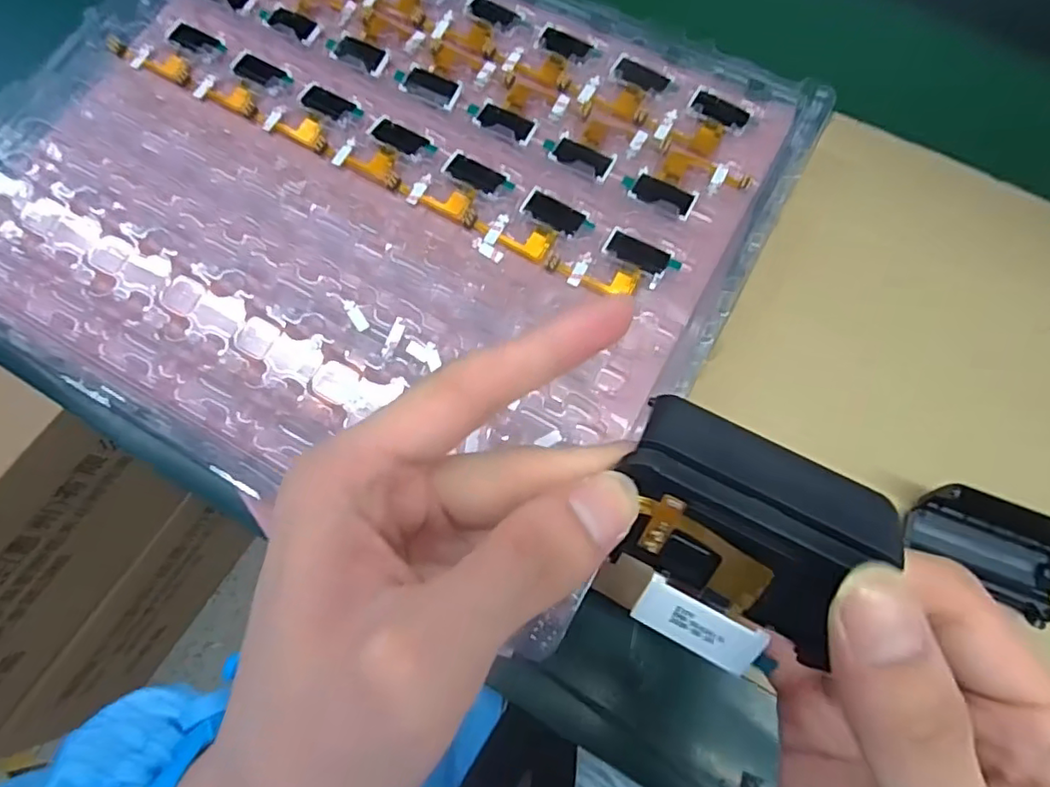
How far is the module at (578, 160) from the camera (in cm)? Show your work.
Edges: (554, 146), (609, 171)
True size ≈ 3.0 cm
Apparent size = √((609 - 554)² + (171 - 146)²) = 60 px
Focal length ≈ 600 px
Distance = focal length × true size / apparent size = 600 × 3.0 / 60 = 30.0 cm
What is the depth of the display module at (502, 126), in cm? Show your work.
Edges: (479, 110), (532, 135)
True size ≈ 3.0 cm
Apparent size = √((532 - 479)² + (135 - 110)²) = 59 px
Distance = focal length × true size / apparent size = 600 × 3.0 / 59 = 30.5 cm
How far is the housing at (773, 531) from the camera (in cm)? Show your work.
Edges: (642, 432), (901, 568)
True size ≈ 7.2 cm
Apparent size = √((901 - 642)² + (568 - 432)²) = 293 px
Distance = focal length × true size / apparent size = 600 × 7.2 / 293 = 14.7 cm
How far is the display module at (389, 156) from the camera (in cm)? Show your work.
Edges: (411, 130), (370, 180)
True size ≈ 3.3 cm
Apparent size = √((411 - 370)² + (180 - 130)²) = 65 px
Distance = focal length × true size / apparent size = 600 × 3.3 / 65 = 30.5 cm
